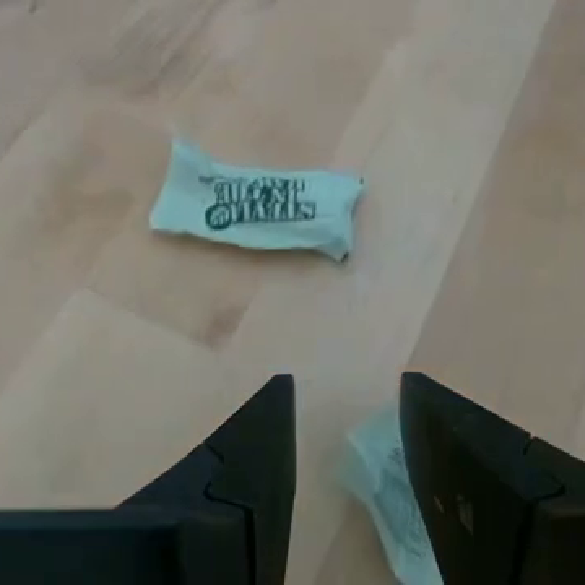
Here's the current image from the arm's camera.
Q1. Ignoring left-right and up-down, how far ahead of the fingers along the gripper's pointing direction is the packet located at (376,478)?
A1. 0.8 cm.

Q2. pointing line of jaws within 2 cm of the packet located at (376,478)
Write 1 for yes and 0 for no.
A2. 0

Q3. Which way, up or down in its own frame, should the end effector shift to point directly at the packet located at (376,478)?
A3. Down.

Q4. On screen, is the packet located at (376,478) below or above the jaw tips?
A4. Below.

